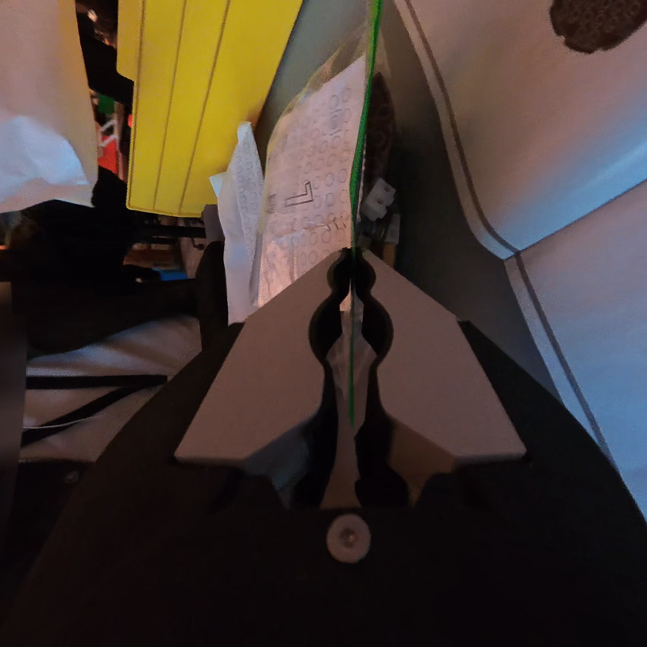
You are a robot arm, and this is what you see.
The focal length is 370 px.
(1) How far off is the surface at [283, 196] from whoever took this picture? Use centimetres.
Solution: approx. 20.6 cm
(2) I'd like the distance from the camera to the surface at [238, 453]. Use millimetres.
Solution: approx. 70 mm
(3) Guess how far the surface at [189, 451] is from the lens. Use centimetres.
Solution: approx. 7.1 cm
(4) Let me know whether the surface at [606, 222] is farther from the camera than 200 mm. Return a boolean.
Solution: false
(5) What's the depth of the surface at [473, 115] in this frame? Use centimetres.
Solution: approx. 13.3 cm
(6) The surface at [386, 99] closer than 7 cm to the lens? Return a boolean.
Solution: false
